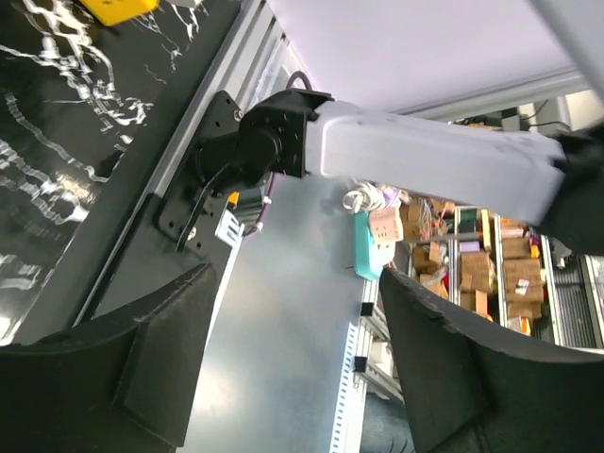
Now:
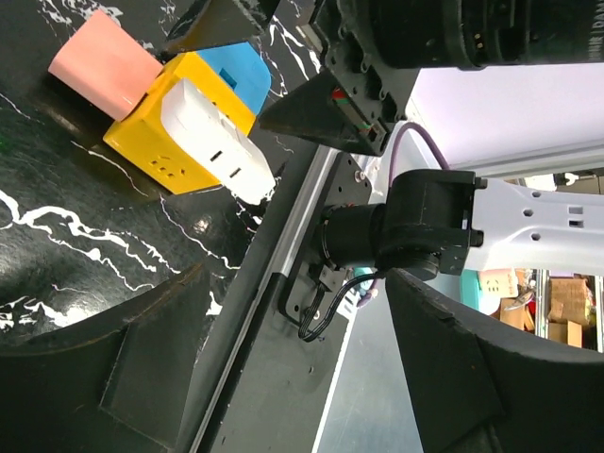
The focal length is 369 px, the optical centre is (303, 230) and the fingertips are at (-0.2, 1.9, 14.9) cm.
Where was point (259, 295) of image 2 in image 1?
[133, 215]
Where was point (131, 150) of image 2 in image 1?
out of view
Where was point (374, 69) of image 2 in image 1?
out of view
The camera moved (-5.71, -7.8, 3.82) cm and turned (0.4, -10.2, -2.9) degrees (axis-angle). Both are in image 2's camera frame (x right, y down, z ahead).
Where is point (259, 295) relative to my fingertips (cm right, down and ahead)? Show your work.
Same point in image 1: (133, 215)
Lens distortion: small
Without the rotation = (133, 215) rotated by (-0.4, 10.2, 2.9) degrees = (208, 212)
Disparity in y = 212 - 295 = -83 px
Pixels from centre = 212 - 230 = -18 px
Depth = (focal length × move down - pixels from centre × move ahead) / disparity = (369 × (-7.8) - (-18) × 3.82) / (-83) = (-2878.2 - (-68.76)) / (-83) = -2809.44 / (-83) = 33.8 cm
Right of the camera = (x - centre x) × depth / focal length = (259 - 303) × 33.8 / 369 = -4.0 cm
Down from the camera = (y - centre y) × depth / focal length = (295 - 230) × 33.8 / 369 = 6.0 cm
From the fingertips = (right, down, depth) - fingertips = (-4.0, 6.0, 33.8) - (-0.2, 1.9, 14.9) = (-3.8, 4.1, 18.9) cm
Is that point where the fingertips would close? no
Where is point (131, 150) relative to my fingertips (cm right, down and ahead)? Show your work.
Same point in image 1: out of view, so can't triangulate
Estimated depth ≈ 22.0 cm
Right of the camera = (x - centre x) × depth / focal length = (131 - 303) × 22.0 / 369 = -10.3 cm
Down from the camera = (y - centre y) × depth / focal length = (150 - 230) × 22.0 / 369 = -4.8 cm
From the fingertips = (right, down, depth) - fingertips = (-10.3, -4.8, 22.0) - (-0.2, 1.9, 14.9) = (-10.1, -6.7, 7.1) cm
Is that point where the fingertips would close? no
